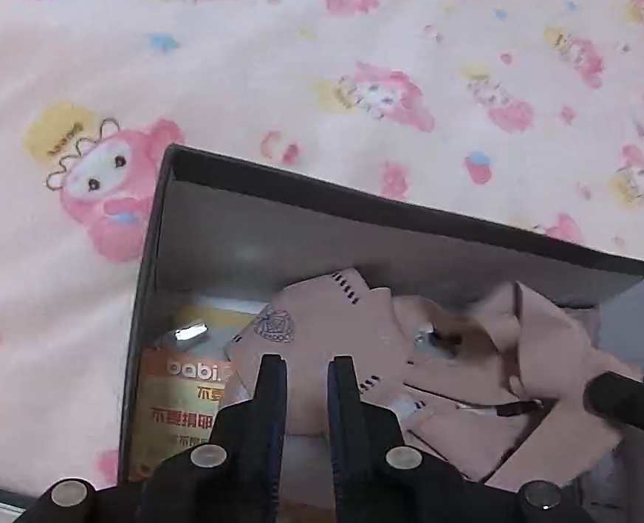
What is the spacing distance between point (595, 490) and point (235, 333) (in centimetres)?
24.3

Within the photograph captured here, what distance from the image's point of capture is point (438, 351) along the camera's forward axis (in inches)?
8.89

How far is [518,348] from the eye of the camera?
0.701 ft

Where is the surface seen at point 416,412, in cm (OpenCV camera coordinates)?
(4.4, 7.0, 20.2)

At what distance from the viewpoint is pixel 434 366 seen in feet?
0.707

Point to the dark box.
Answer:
(160,245)

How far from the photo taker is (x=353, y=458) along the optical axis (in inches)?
3.33

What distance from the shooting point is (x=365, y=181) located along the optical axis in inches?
11.51

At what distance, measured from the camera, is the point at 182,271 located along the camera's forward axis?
19.7cm

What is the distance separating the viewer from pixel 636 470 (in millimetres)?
219

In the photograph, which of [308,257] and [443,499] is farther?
[308,257]

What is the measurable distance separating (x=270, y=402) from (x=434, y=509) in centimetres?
4.7

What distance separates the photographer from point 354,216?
0.575 feet

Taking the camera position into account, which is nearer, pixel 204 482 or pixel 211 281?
pixel 204 482

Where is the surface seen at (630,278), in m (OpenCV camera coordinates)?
(0.205, 0.011, 0.252)

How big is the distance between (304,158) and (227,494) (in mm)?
231

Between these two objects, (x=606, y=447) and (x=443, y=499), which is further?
(x=606, y=447)

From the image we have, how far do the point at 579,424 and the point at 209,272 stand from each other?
0.192m
